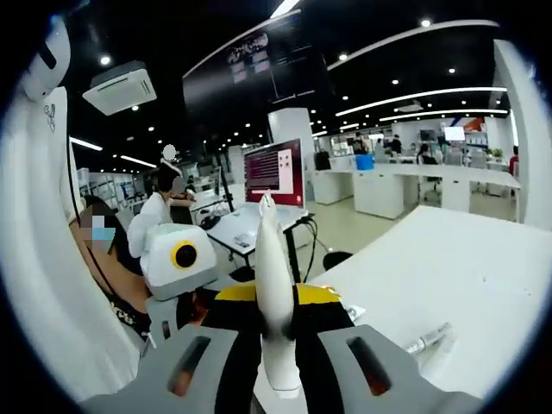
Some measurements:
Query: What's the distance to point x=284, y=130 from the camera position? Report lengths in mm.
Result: around 4444 millimeters
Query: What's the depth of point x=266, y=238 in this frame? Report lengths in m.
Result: around 0.094 meters
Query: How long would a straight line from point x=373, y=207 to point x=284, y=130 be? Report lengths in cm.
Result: around 297.6 centimeters
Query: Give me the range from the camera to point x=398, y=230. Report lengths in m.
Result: around 0.670 meters
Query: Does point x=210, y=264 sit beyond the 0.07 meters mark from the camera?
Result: yes
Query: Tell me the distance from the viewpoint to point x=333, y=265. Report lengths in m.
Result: around 1.334 meters
